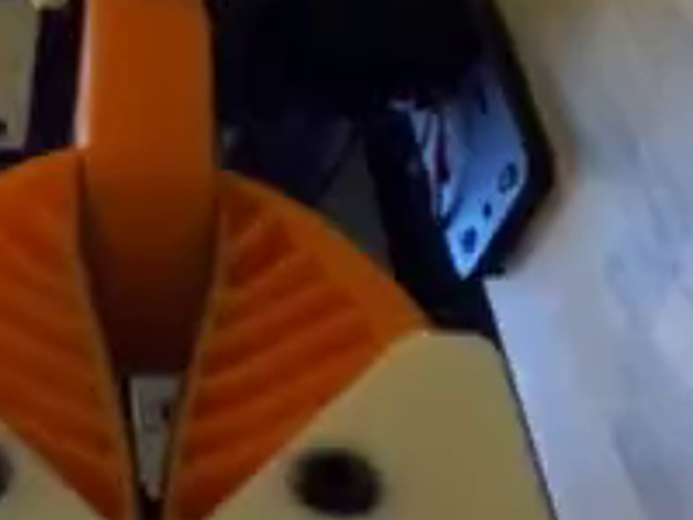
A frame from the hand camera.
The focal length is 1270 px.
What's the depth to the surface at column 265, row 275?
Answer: 0.176 metres or so.
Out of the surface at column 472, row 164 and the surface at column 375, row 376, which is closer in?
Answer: The surface at column 375, row 376 is nearer the lens.
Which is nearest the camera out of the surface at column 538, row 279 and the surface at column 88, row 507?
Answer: That's the surface at column 88, row 507.
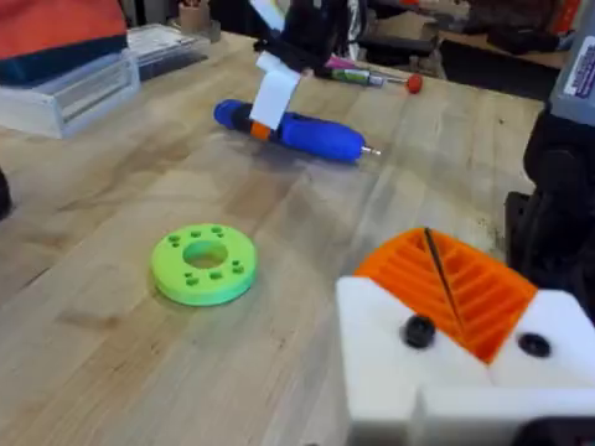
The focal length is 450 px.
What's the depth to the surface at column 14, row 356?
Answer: 0.320 metres or so.
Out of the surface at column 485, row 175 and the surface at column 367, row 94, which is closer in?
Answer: The surface at column 485, row 175 is nearer the lens.
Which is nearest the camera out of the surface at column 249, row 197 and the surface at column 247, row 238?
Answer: That's the surface at column 247, row 238.
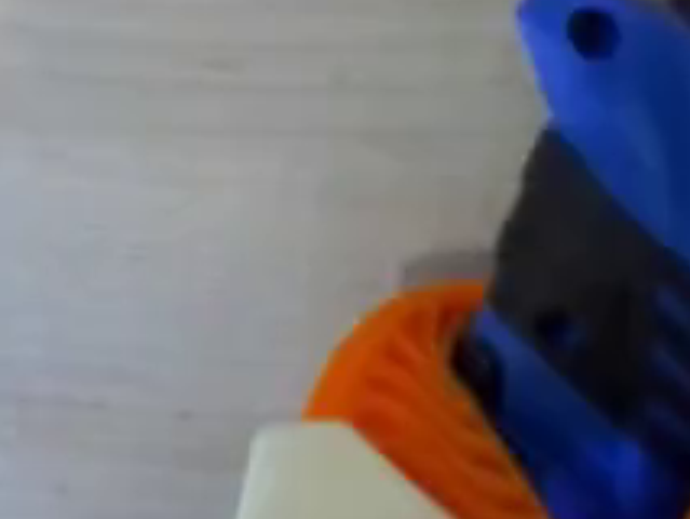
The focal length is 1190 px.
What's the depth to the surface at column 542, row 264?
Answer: 0.172 metres or so.
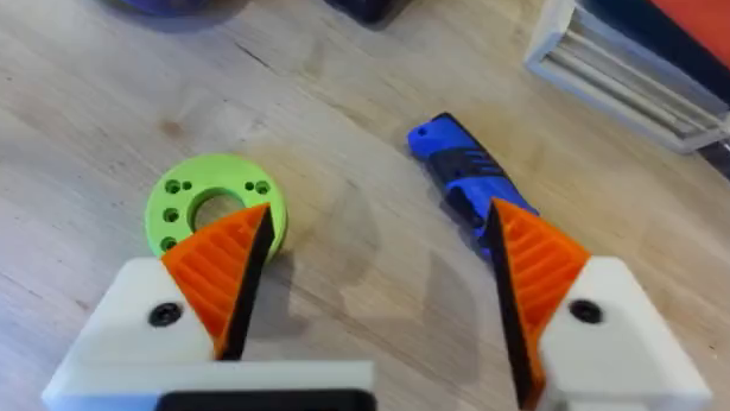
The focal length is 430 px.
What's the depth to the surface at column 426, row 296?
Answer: 0.327 metres or so.
